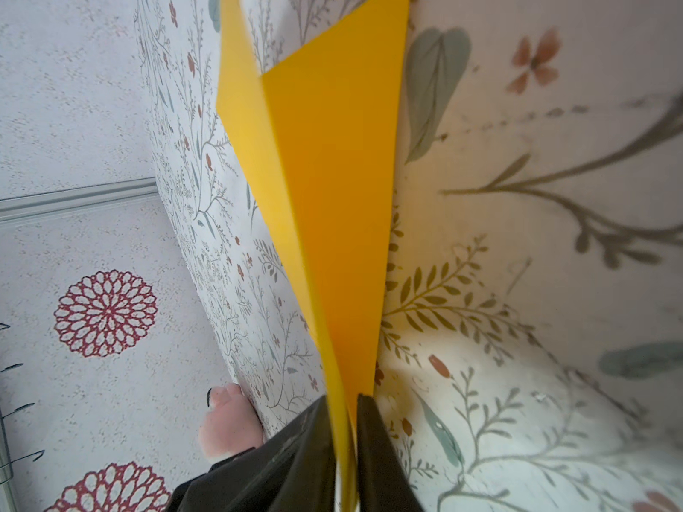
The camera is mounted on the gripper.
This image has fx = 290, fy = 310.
<question>i need the depth for point 483,451
Use inches. Number only.</question>
<answer>4.2</answer>
<question>Depth check: is point 417,59 in front of point 408,335 from the camera's point of view? Yes or no?</question>
<answer>Yes.</answer>
<question>Find out if point 460,398 is farther than 8in from the camera
Yes or no?</question>
<answer>No.</answer>
<question>Please report the distance between the lens and point 466,275. Use inches. Number only.</question>
<answer>3.5</answer>
